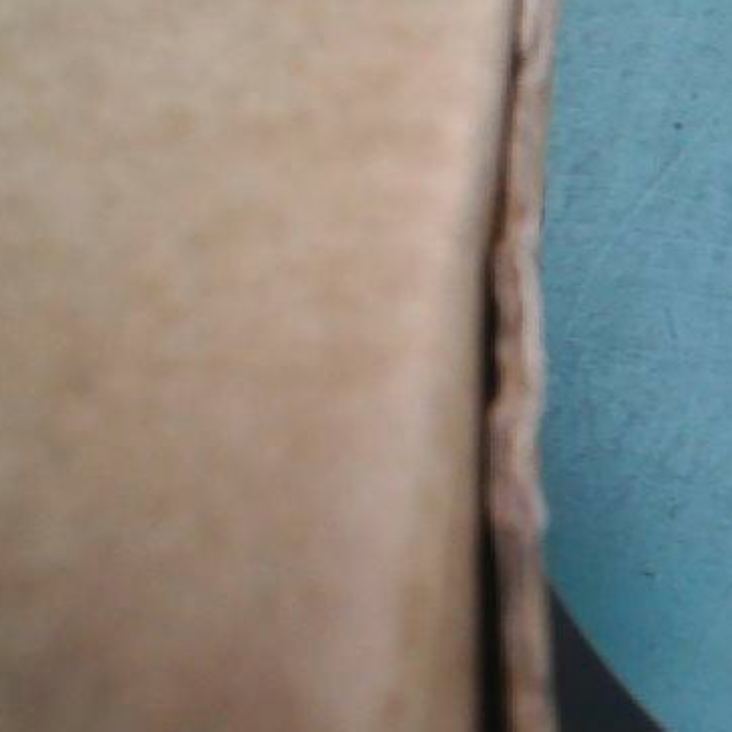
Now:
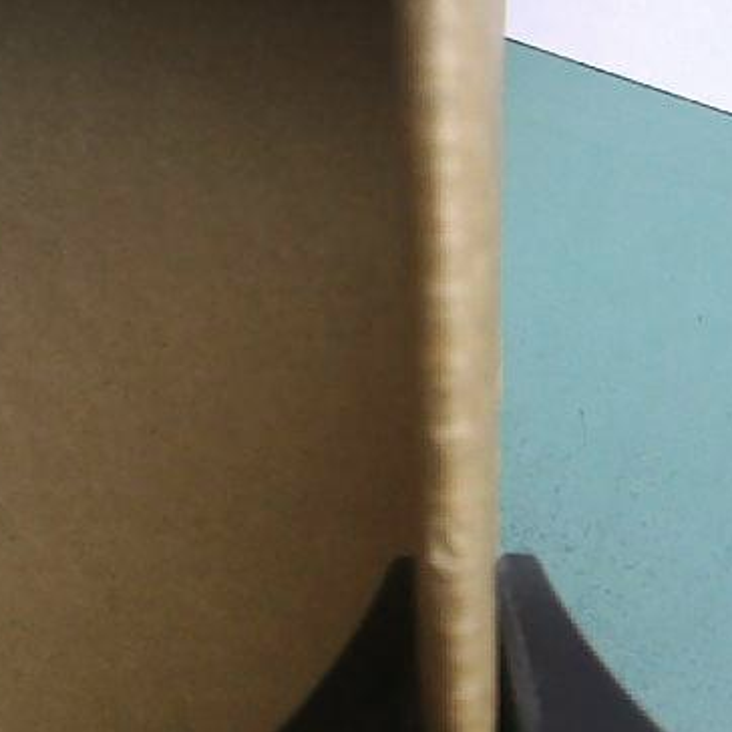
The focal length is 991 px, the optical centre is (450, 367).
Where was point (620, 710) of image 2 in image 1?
on the gripper
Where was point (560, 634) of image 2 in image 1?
on the gripper
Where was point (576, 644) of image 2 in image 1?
on the gripper
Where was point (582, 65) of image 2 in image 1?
out of view
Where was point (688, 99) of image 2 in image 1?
out of view
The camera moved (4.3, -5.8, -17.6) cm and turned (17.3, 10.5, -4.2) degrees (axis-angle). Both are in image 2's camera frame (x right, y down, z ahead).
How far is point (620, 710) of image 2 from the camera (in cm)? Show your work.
Same point in image 1: it moves with the camera, so can't triangulate
Estimated depth ≈ 8.6 cm
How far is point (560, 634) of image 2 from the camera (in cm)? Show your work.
Same point in image 1: it moves with the camera, so can't triangulate
Estimated depth ≈ 9.8 cm
